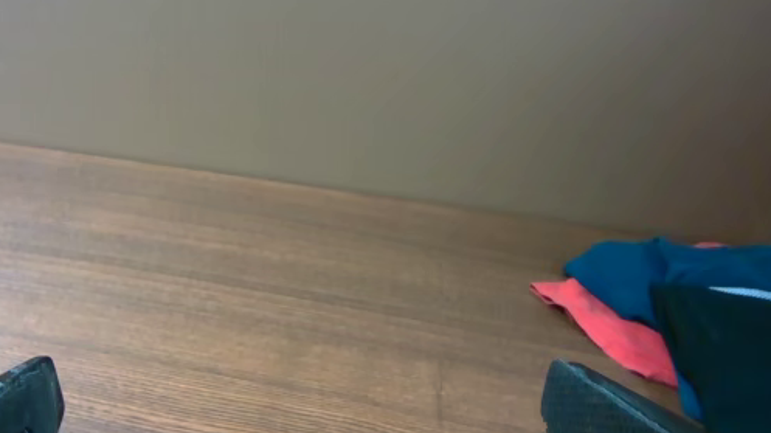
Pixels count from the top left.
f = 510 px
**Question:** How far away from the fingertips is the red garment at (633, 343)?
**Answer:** ~15.8 in

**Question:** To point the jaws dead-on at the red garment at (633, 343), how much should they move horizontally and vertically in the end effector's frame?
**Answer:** Right: 9.9 in / down: 7.8 in

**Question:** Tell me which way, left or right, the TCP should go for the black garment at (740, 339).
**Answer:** Right

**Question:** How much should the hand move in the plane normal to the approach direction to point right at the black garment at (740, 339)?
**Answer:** Right: 11.6 in / down: 6.3 in

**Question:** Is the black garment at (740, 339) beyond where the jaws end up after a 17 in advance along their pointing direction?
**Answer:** No

